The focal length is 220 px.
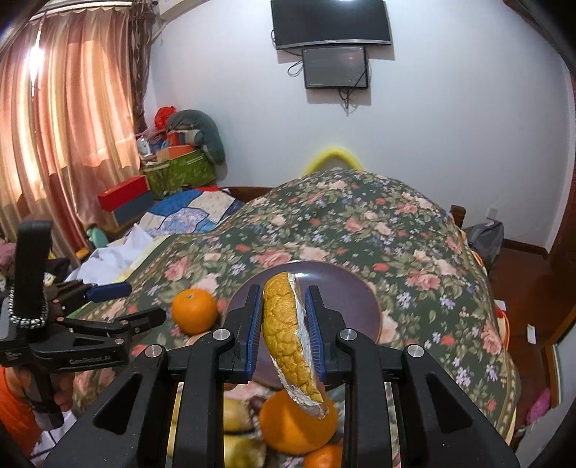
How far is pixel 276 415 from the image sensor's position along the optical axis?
13.5 centimetres

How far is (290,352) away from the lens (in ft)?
0.278

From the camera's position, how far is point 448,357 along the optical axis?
0.189 meters

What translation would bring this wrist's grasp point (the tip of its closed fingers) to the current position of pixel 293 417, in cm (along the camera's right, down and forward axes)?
(0.8, 9.9, 0.0)

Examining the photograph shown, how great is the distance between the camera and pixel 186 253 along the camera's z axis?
1.289 ft

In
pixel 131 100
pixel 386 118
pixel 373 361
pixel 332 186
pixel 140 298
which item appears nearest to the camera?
pixel 373 361

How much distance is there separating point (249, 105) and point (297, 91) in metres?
0.376

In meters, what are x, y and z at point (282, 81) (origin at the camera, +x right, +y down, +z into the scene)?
(0.008, -1.059, 1.227)

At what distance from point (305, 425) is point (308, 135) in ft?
4.993

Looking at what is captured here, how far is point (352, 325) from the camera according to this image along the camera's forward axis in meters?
0.243

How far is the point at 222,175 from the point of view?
181.5 cm

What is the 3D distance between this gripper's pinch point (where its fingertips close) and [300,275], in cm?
19.5

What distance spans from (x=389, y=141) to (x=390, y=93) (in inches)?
12.47

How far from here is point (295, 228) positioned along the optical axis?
49.2 centimetres

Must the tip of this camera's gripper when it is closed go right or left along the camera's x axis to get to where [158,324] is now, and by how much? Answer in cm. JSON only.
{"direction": "left", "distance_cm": 11.4}

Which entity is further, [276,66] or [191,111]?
[191,111]

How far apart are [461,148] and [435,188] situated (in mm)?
351

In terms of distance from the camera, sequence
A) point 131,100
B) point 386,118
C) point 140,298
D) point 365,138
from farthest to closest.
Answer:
point 131,100, point 365,138, point 386,118, point 140,298

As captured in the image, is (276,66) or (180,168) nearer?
(276,66)

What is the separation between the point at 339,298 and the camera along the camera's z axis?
0.921ft

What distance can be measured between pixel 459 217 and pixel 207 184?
1752 millimetres

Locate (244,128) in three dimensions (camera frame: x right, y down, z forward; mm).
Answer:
(-272, -830, 1516)

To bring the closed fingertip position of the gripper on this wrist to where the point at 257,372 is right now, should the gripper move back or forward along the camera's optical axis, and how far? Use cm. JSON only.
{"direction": "forward", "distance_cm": 7.5}

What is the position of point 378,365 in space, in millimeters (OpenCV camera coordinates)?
(32, 42, 61)

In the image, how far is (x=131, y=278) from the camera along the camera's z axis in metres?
0.389

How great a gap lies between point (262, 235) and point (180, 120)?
1.533m

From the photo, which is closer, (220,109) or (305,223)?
(305,223)
